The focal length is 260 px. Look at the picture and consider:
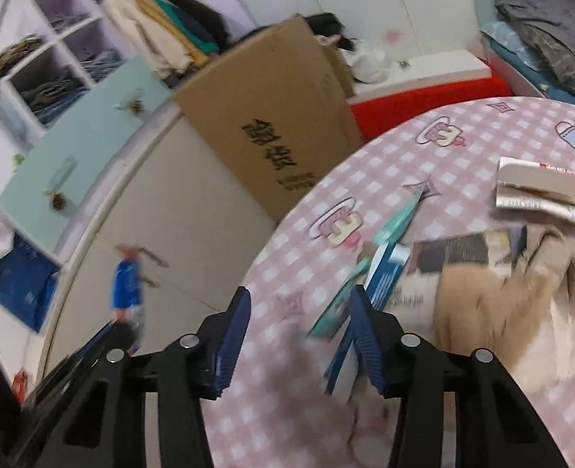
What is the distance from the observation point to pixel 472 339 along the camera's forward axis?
0.095m

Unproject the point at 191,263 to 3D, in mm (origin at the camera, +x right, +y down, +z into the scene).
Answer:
(-318, 98, 817)

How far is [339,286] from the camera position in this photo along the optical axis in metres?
0.184

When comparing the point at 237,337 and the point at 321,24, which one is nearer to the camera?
the point at 237,337

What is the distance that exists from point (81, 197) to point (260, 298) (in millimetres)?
711

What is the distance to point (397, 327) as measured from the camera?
0.277ft

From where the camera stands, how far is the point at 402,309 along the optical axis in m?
0.140

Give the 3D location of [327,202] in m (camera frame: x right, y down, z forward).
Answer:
(0.037, -0.030, 0.240)

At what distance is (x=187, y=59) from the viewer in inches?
30.78

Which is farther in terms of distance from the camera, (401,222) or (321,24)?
(321,24)

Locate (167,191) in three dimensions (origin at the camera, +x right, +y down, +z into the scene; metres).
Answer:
(-0.382, -0.133, 0.756)

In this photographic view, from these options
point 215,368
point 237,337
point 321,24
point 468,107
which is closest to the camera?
point 215,368

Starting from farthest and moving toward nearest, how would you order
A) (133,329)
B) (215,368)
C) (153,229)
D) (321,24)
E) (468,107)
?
(321,24)
(153,229)
(468,107)
(133,329)
(215,368)

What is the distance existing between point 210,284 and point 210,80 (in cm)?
67.1

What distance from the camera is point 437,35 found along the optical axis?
835mm

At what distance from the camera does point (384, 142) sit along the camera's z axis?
248 millimetres

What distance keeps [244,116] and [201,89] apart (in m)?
0.169

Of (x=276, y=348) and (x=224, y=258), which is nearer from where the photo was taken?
(x=276, y=348)

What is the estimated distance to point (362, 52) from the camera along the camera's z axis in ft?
2.935

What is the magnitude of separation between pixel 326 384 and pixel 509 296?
0.121 meters

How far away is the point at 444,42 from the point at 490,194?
1321mm

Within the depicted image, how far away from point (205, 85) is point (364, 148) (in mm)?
644

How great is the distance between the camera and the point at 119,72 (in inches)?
25.10
